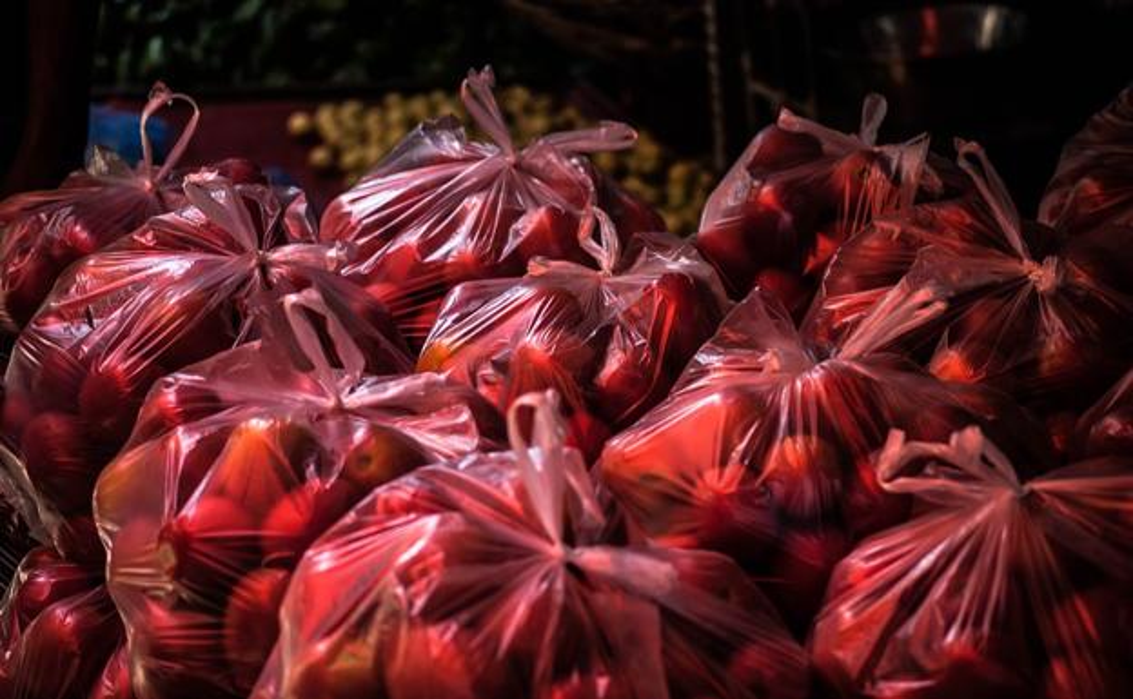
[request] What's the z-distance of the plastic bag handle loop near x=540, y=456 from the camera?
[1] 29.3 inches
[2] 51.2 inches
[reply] 2
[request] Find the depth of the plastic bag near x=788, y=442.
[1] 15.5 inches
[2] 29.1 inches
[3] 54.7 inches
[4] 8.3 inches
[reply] 3
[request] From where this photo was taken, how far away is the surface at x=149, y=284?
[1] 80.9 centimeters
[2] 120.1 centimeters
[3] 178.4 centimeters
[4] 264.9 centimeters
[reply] 3
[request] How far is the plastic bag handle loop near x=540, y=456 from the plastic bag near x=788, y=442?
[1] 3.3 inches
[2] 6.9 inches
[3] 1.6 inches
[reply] 2
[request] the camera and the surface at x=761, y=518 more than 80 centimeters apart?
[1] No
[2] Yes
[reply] 2
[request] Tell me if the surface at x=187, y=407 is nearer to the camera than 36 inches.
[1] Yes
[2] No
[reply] 2
